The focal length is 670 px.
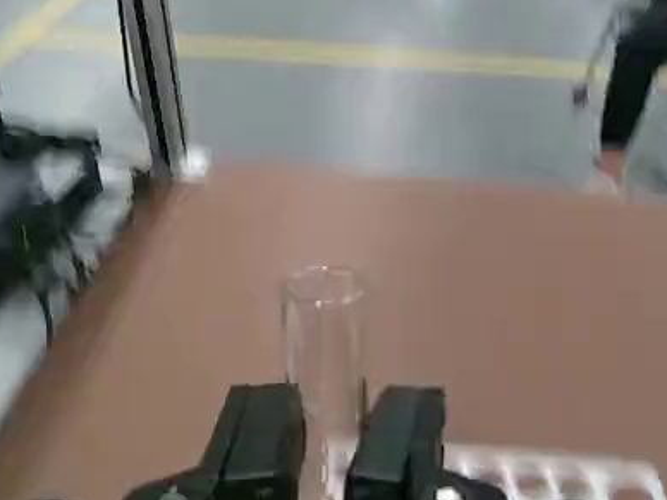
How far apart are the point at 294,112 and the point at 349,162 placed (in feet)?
1.27

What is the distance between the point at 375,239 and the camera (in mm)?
762

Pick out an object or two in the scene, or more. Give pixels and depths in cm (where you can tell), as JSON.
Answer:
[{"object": "test tube", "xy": [324, 341]}, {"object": "rack", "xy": [550, 483], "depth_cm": 43.1}]

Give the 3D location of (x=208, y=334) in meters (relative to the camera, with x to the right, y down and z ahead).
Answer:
(-0.120, 0.081, 0.663)

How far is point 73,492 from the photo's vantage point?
544 mm

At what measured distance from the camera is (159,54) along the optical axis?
765mm

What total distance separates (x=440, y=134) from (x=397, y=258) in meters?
1.74

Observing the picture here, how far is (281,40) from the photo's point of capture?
2979 mm

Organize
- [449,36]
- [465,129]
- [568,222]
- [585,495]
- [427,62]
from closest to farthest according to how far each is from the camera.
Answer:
1. [585,495]
2. [568,222]
3. [465,129]
4. [427,62]
5. [449,36]

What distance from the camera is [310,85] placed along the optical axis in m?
2.67

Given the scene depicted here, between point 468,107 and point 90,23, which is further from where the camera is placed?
point 90,23

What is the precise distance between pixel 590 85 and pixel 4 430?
8.483 feet

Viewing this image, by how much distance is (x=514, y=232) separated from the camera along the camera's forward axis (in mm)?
769

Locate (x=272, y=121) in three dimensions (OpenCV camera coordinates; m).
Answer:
(-0.225, -0.482, 2.471)

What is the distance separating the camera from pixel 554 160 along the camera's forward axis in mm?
2260

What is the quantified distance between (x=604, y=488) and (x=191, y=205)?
562 mm

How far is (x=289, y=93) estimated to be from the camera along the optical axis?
8.617 feet

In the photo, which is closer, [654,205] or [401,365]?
[401,365]
